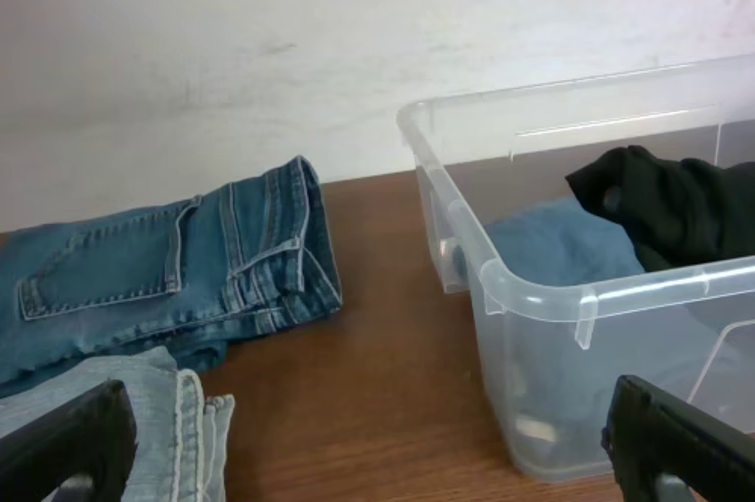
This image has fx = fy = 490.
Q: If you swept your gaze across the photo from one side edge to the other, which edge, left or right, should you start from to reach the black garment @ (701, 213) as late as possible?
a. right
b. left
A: b
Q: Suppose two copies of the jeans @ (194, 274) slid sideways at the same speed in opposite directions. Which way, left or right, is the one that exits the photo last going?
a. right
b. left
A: a
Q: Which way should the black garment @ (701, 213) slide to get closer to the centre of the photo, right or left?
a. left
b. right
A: a
